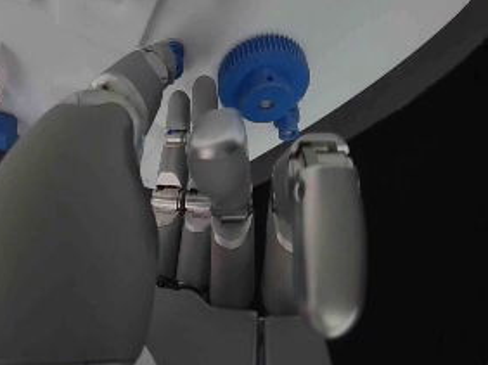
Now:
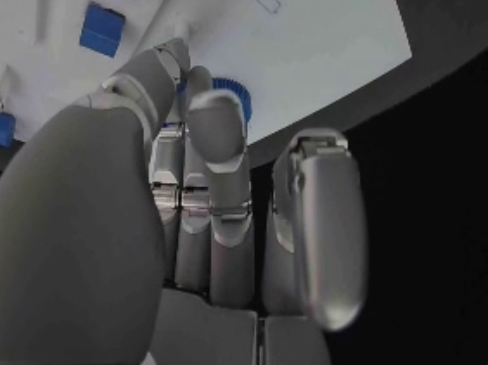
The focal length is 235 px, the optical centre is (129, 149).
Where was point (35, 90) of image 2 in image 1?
[36, 76]
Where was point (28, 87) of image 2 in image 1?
[28, 72]
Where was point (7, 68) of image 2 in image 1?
[2, 47]
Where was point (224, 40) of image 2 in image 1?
out of view
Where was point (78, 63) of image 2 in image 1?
[87, 22]
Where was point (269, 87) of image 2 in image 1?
[329, 46]
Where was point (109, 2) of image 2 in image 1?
out of view
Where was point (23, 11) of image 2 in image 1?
out of view
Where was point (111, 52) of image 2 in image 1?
out of view
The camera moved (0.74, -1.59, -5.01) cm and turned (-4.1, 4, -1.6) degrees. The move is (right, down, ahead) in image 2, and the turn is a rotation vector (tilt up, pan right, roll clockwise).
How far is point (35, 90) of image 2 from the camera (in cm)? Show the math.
Match in image 1: (36, 76)
Lens distortion: too large to triangulate
Depth ≈ 22.2 cm
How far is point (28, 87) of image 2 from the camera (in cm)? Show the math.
Match in image 1: (28, 72)
Lens distortion: too large to triangulate
Depth ≈ 21.9 cm
